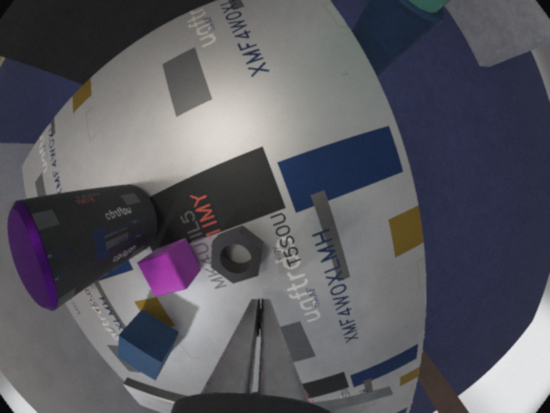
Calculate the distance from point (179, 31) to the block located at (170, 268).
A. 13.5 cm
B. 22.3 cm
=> B
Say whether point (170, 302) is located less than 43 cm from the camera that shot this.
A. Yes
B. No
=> A
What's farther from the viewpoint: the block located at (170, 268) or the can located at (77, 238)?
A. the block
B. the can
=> A
